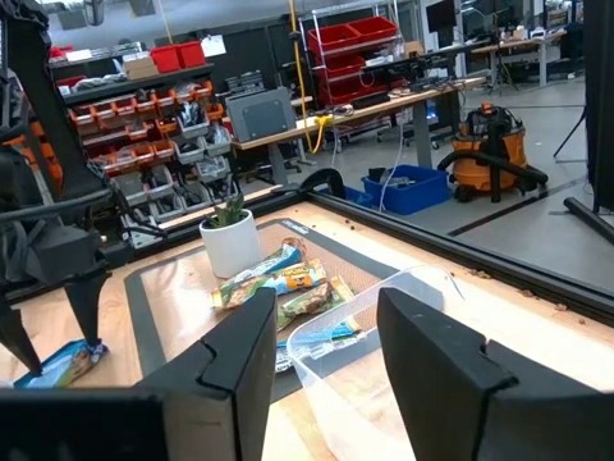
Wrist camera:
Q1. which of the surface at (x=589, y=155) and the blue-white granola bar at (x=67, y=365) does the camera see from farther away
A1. the surface at (x=589, y=155)

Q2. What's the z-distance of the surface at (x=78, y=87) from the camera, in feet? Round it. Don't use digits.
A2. seven feet

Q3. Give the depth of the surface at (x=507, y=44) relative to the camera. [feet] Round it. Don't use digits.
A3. eighteen feet

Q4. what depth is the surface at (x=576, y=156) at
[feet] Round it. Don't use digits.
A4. ten feet

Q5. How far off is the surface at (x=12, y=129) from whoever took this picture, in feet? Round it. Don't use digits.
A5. one foot

